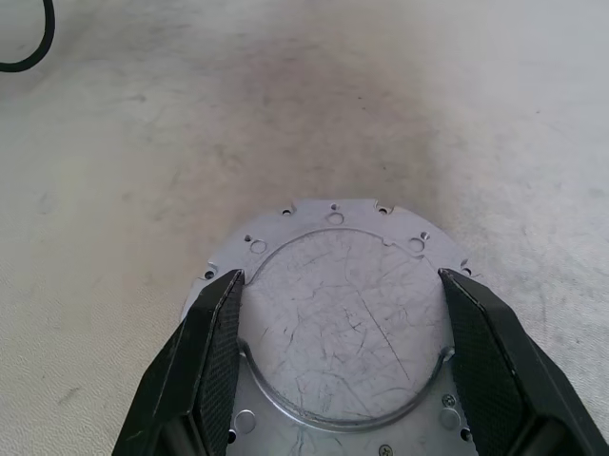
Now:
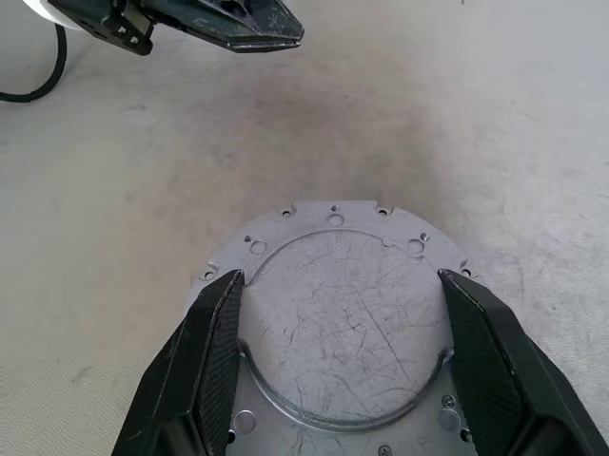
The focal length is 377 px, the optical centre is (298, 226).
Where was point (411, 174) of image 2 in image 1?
[427, 186]
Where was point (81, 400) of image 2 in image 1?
[68, 424]
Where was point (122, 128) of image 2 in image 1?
[119, 120]
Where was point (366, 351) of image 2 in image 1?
moved
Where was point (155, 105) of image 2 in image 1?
[155, 97]
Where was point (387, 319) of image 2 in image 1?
moved
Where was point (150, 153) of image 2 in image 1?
[149, 149]
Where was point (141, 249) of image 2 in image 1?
[137, 256]
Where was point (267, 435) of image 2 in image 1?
moved
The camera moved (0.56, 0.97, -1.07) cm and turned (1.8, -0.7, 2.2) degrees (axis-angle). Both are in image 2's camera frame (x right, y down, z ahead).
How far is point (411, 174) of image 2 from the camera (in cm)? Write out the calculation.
In image 1: (427, 186)
Lens distortion: small
With the camera's turn undone = (427, 186) rotated by (-1.8, 0.7, -2.2) degrees = (430, 193)
Disparity in x = 430 - 411 = 19 px
Pixels from centre = 430 - 298 = 132 px
Depth = (focal length * move right - pixels from centre * move ahead) / disparity = (377 * 0.56 - 132 * (-1.07)) / 19 = (211.12 - (-141.24)) / 19 = 352.36 / 19 = 18.5 cm
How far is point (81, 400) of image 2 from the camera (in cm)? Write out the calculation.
In image 1: (68, 424)
Lens distortion: small
With the camera's turn undone = (68, 424) rotated by (-1.8, 0.7, -2.2) degrees = (78, 447)
Disparity in y = 447 - 400 = 47 px
Pixels from centre = 447 - 226 = 221 px
Depth = (focal length * move down - pixels from centre * move ahead) / disparity = (377 * 0.97 - 221 * (-1.07)) / 47 = (365.69 - (-236.47)) / 47 = 602.16 / 47 = 12.8 cm
